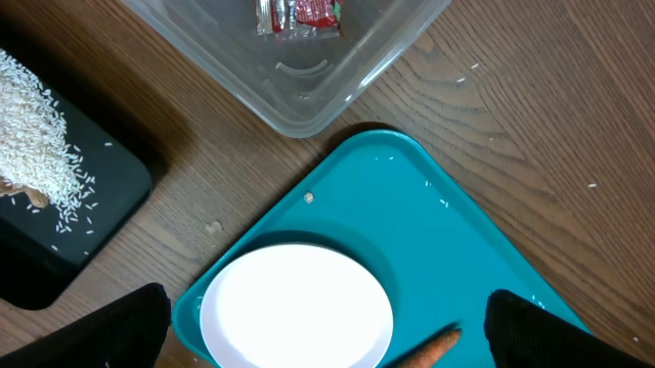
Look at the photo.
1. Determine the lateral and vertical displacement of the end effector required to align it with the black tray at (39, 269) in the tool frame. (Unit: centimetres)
27 centimetres left, 14 centimetres down
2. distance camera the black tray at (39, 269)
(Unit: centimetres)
roughly 31 centimetres
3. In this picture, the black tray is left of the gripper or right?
left
